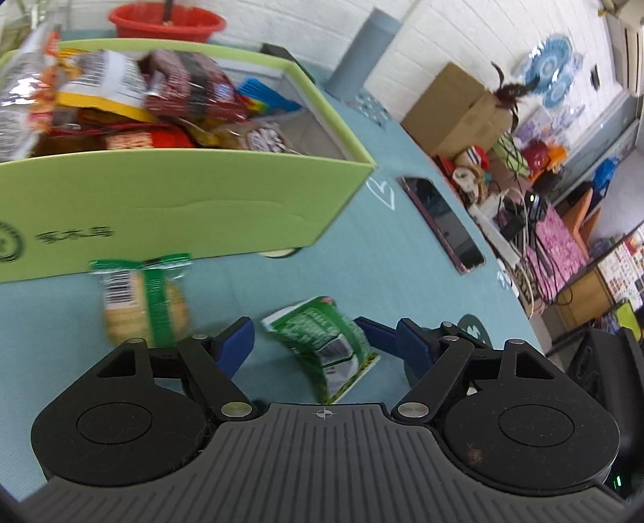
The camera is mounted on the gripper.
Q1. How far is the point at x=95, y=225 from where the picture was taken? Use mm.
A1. The point at x=95, y=225 sits about 119 millimetres away.

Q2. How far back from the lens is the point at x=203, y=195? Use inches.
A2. Roughly 5.6 inches.

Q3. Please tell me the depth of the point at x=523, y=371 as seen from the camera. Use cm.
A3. 7.7 centimetres, roughly.

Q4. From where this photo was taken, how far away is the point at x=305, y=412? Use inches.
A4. Close to 2.4 inches.

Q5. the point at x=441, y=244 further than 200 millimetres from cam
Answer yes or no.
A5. yes

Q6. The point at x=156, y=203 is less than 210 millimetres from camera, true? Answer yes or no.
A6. yes

